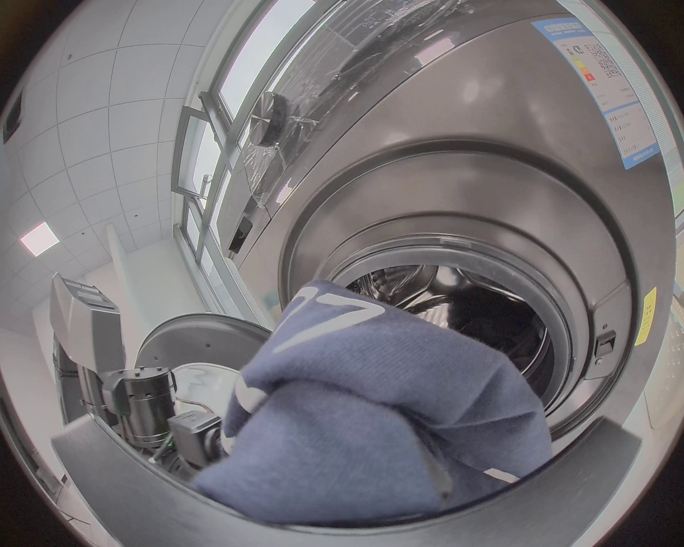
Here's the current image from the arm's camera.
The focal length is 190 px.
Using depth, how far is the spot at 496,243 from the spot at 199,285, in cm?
Approx. 418.5 cm
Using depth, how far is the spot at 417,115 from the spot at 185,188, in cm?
Approx. 333.9 cm
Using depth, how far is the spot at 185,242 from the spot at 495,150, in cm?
Approx. 445.5 cm
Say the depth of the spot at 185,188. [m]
Approx. 2.095 m
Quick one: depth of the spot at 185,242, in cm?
Approx. 304.6 cm
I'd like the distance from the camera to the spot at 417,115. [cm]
Approx. 9.2 cm
